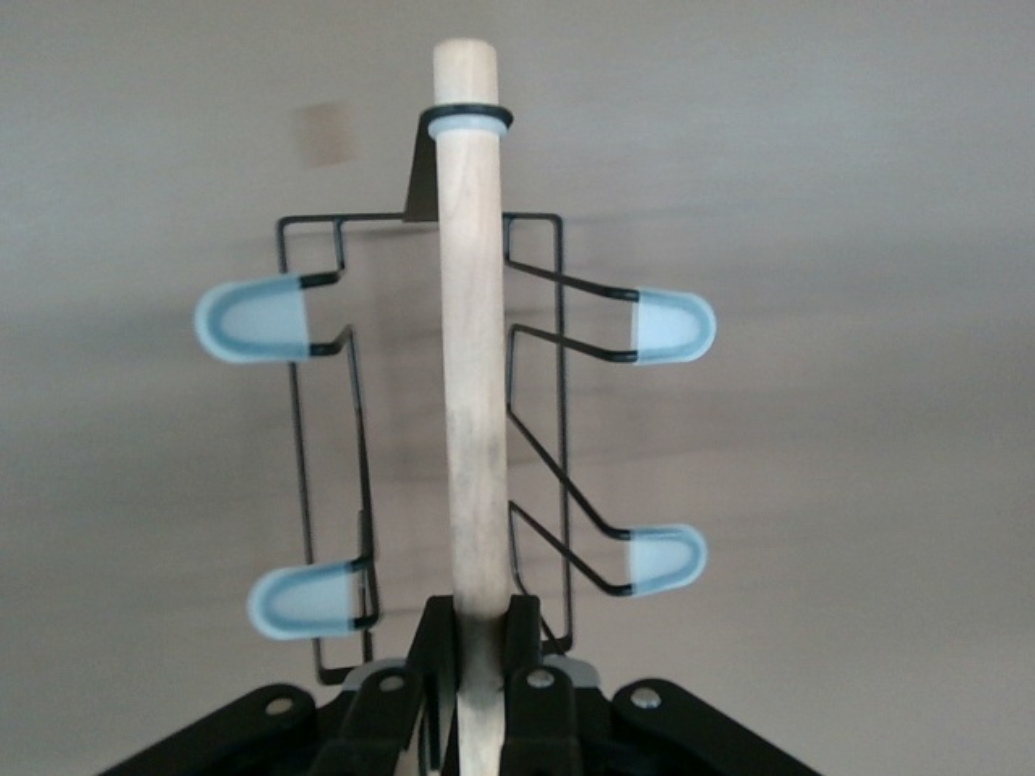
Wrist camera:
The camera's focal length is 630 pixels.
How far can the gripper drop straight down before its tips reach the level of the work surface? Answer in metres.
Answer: About 0.223 m
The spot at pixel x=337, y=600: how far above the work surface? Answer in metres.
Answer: About 0.220 m
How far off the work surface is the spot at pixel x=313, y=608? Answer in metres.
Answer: About 0.222 m
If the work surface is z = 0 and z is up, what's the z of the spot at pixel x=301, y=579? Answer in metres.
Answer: About 0.220 m
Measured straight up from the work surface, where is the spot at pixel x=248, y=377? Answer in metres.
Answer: About 0.000 m
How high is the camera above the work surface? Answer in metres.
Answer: About 0.366 m
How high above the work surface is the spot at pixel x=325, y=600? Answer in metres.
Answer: About 0.221 m
